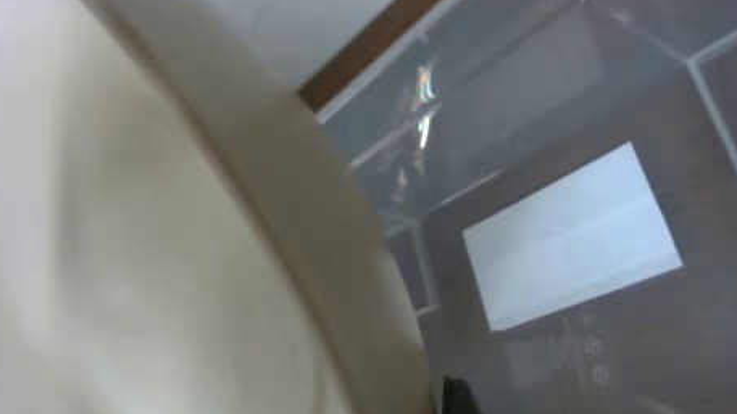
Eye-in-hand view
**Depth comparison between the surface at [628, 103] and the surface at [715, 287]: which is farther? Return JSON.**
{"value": "surface at [628, 103]"}

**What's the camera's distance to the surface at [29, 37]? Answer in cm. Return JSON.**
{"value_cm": 11.5}

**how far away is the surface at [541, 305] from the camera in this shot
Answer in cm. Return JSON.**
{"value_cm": 30.4}

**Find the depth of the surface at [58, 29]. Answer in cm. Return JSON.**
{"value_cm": 11.1}

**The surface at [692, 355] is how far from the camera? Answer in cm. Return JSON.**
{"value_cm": 23.9}

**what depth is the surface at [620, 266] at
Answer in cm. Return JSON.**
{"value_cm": 27.0}

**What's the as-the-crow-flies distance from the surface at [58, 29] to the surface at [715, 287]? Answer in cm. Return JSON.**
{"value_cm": 27.0}

